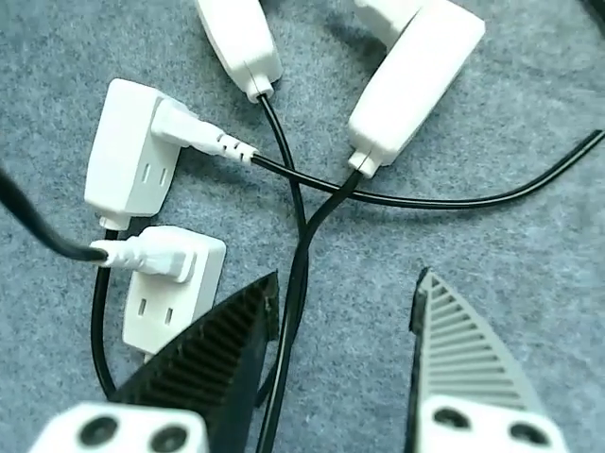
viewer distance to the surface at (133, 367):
19.0 centimeters.
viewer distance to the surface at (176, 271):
15.2 centimeters.
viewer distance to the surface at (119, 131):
15.5 centimeters.
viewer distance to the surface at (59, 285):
19.9 centimeters.
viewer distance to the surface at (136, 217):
18.7 centimeters.
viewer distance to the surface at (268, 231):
17.3 centimeters.
